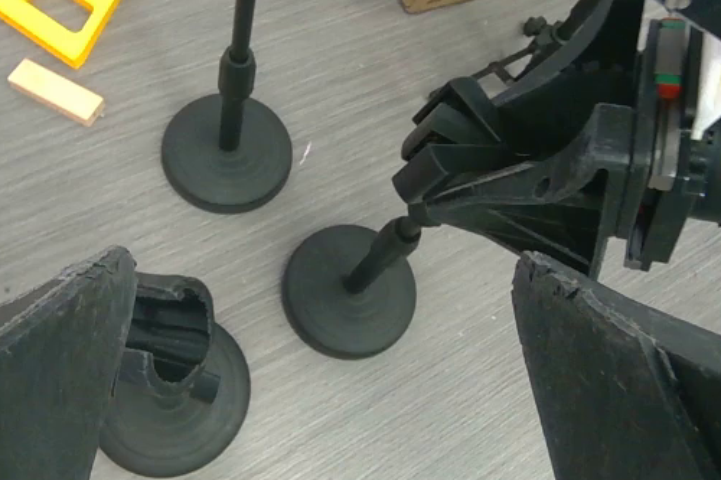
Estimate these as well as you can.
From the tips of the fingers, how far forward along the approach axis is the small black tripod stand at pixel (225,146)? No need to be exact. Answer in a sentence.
The approach-axis offset between the TCP and the small black tripod stand at pixel (225,146) is 0.27 m.
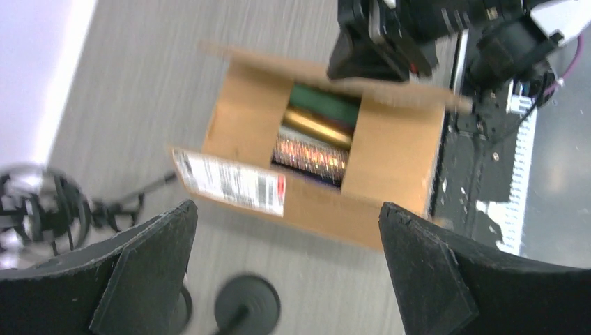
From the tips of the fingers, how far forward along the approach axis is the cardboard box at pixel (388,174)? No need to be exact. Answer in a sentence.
The approach-axis offset between the TCP and the cardboard box at pixel (388,174) is 0.14 m.
